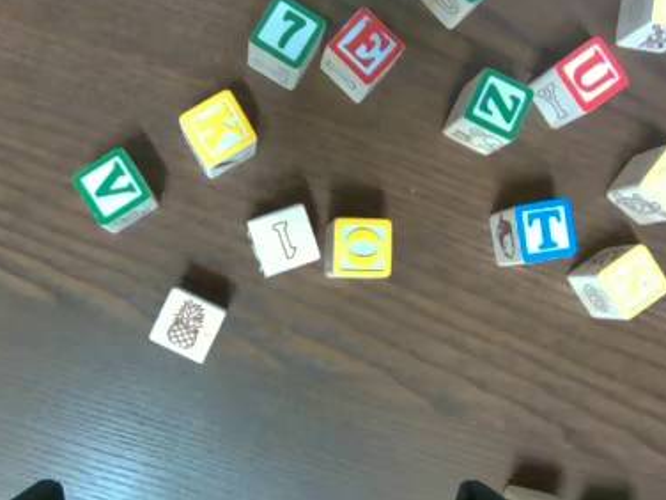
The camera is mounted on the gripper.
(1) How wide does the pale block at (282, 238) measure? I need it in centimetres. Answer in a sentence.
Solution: The real-world width of the pale block at (282, 238) is close to 3.1 centimeters.
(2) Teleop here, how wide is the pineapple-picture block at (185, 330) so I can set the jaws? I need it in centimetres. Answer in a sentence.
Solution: The width of the pineapple-picture block at (185, 330) is 2.9 centimeters.
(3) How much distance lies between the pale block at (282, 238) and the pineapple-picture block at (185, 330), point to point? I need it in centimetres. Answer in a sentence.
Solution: The vector from the pale block at (282, 238) to the pineapple-picture block at (185, 330) has a length of 6.8 centimeters.
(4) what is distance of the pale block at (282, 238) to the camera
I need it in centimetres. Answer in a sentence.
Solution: From the viewpoint of this photo, the pale block at (282, 238) is 29.2 centimeters away.
